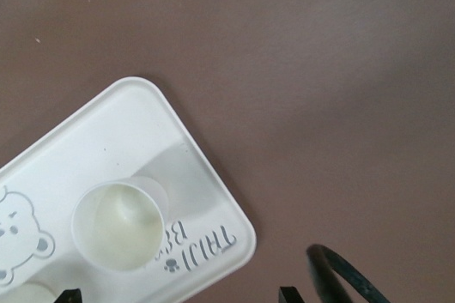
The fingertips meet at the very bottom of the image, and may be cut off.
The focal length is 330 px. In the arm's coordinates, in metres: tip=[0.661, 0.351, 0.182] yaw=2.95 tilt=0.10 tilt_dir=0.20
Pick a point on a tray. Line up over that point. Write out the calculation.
Tray: pixel (140, 122)
Where the gripper would land: (206, 203)
Gap right in the picture ≈ -0.064 m
Gap up in the picture ≈ 0.081 m
Picture right, in the arm's axes = (cos(yaw), sin(yaw)) = (cos(2.95), sin(2.95)) = (-0.982, 0.190)
Picture up, in the arm's axes = (-sin(yaw), cos(yaw)) = (-0.190, -0.982)
Move = gap right × picture right + gap up × picture up = -0.064 × (-0.982, 0.190) + 0.081 × (-0.190, -0.982) = (0.047, -0.092) m
Goal = tip + move = (0.661, 0.351) + (0.047, -0.092) = (0.708, 0.259) m
Length of the move = √(0.047² + (-0.092)²) = 0.103 m
Lined up before the move (within 0.02 m)? 0.103 ≥ 0.02, so no
